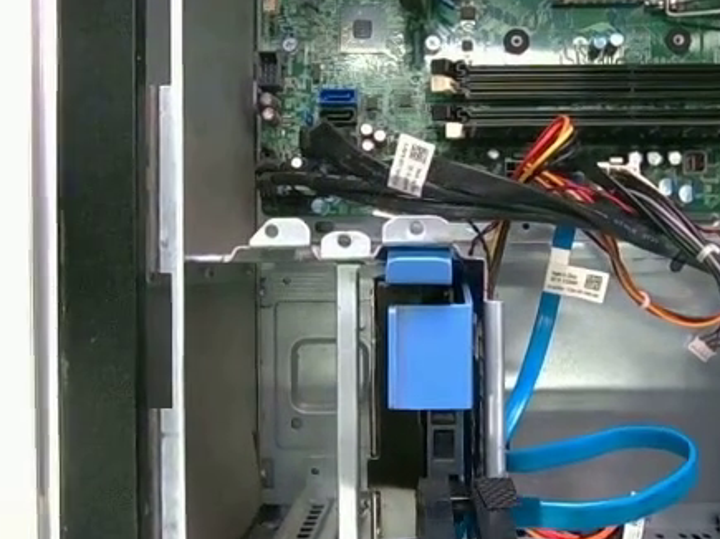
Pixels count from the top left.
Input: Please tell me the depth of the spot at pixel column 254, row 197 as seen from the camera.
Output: approx. 300 mm
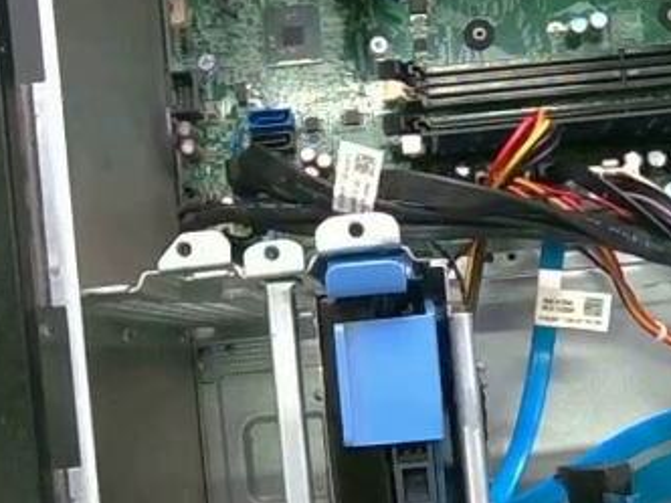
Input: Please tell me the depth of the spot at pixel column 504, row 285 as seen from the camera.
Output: approx. 315 mm
